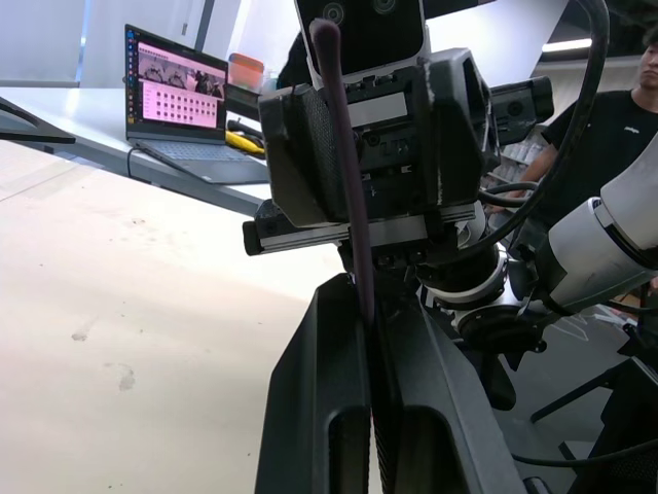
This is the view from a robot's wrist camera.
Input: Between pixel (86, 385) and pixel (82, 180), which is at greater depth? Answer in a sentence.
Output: It would be pixel (82, 180).
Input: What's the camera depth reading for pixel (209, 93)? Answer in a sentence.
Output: That's 1015 millimeters.
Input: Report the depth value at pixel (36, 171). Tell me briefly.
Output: Estimated at 522 millimeters.
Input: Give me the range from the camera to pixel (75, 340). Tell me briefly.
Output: Estimated at 283 millimeters.
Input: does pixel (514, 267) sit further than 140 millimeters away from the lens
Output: yep
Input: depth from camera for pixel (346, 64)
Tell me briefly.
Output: Roughly 145 millimeters.
